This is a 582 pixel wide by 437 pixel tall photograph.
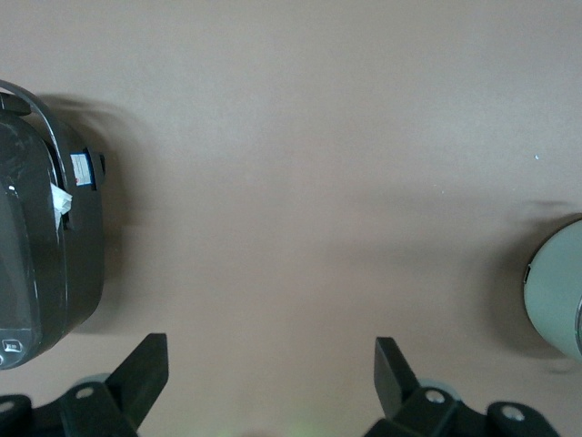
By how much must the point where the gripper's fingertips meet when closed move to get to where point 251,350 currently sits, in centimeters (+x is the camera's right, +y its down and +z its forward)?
(-6.8, 17.4, 48.7)

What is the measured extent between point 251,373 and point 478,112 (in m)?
0.604

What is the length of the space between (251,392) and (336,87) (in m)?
0.570

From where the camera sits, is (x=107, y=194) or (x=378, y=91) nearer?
(x=378, y=91)

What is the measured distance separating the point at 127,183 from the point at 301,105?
0.321 meters

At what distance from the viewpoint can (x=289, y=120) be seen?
1.880 ft

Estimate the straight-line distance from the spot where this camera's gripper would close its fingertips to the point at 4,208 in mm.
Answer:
437

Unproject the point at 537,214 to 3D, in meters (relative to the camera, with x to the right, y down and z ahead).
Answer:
(0.414, -0.014, 0.593)

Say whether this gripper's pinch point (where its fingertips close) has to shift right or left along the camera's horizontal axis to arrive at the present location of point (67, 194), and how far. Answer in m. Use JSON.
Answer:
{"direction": "left", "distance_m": 0.287}

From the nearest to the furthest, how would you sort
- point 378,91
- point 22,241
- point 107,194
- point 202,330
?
1. point 22,241
2. point 378,91
3. point 107,194
4. point 202,330

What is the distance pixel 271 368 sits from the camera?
2.158 ft

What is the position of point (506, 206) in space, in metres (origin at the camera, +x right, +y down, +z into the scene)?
(0.359, -0.027, 0.591)

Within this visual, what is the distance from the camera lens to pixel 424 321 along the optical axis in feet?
2.076

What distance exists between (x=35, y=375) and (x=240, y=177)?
55.6 centimetres

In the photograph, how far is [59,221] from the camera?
1.497ft

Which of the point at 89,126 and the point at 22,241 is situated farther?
the point at 89,126

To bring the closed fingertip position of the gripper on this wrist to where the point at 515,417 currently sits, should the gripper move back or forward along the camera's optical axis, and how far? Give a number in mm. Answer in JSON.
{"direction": "back", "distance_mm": 70}

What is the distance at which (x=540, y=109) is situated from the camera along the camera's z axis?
56.1cm

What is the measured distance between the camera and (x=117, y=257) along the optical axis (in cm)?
62.3

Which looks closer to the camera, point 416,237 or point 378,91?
point 378,91

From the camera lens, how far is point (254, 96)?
56.7 cm

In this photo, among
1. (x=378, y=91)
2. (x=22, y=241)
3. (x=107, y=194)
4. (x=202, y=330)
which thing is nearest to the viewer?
(x=22, y=241)

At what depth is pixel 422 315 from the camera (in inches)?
24.83

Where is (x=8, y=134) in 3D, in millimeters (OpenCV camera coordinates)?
(-358, -111, 439)

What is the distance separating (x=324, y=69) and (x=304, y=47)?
0.150 ft

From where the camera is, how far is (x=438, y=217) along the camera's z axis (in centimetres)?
59.7

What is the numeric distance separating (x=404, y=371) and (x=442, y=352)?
603 mm
